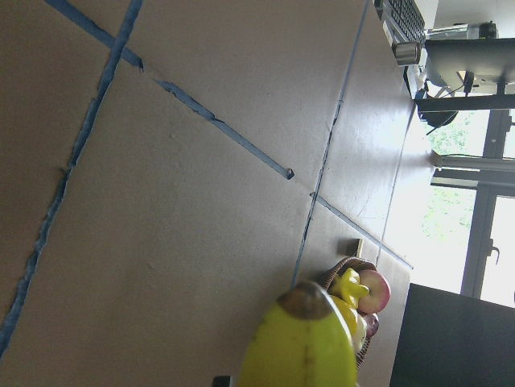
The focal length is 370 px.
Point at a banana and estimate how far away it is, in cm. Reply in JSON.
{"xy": [301, 344], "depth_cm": 18.7}
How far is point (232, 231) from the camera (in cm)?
45.5
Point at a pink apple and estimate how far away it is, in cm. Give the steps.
Position in the image: (372, 302)
Endpoints: (373, 313), (375, 271)
Size in pixels = sqrt((375 - 373)^2 + (313 - 271)^2) = 42 px
Physical size ≈ 8.0 cm
Distance = focal length * physical size / size in pixels = 370 * 8.0 / 42 = 70.5 cm
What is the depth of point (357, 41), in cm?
68.3
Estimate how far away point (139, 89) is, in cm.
32.6
